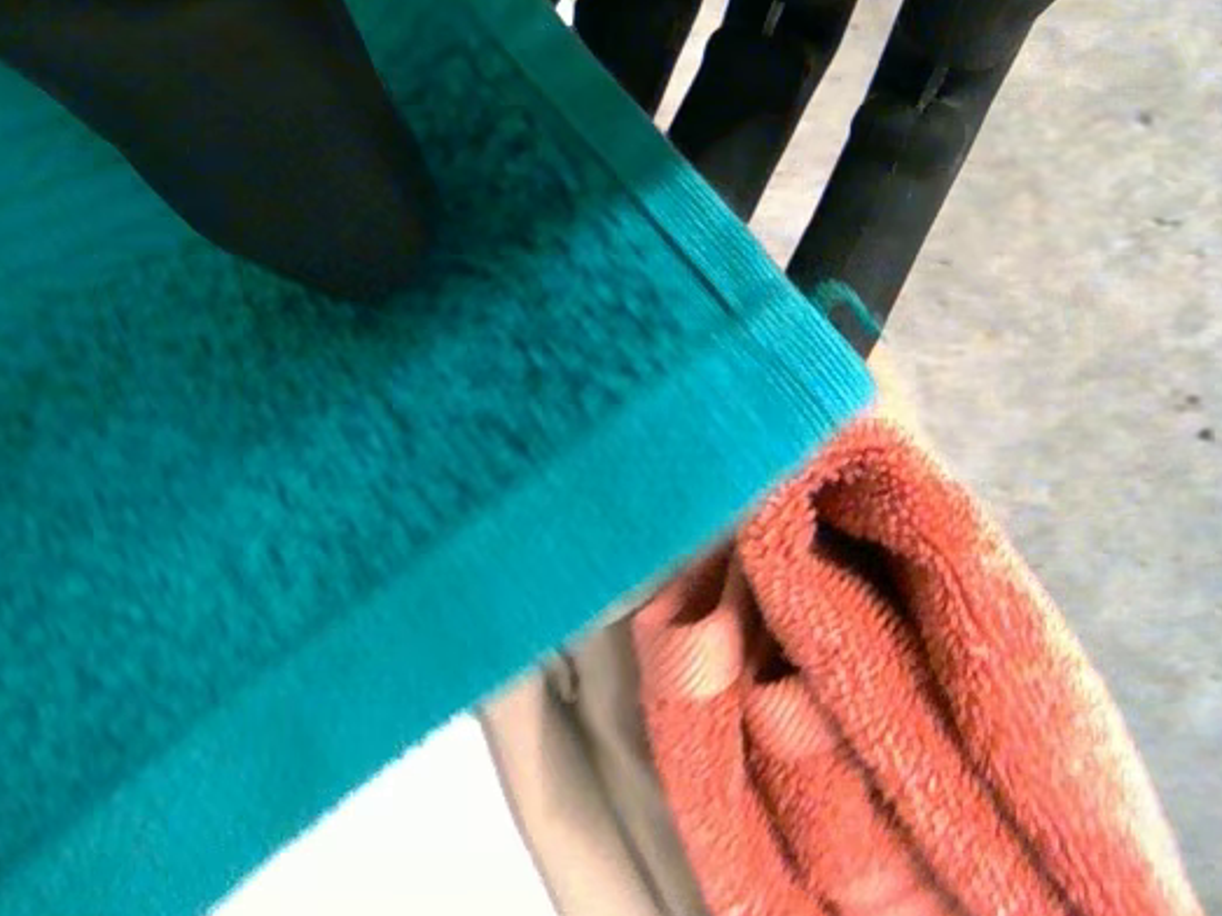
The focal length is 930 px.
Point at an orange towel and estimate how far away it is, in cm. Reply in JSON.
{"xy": [893, 744], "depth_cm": 16.5}
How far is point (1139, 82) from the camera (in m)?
0.49
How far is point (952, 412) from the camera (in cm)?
58.4
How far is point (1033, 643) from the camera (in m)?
0.16
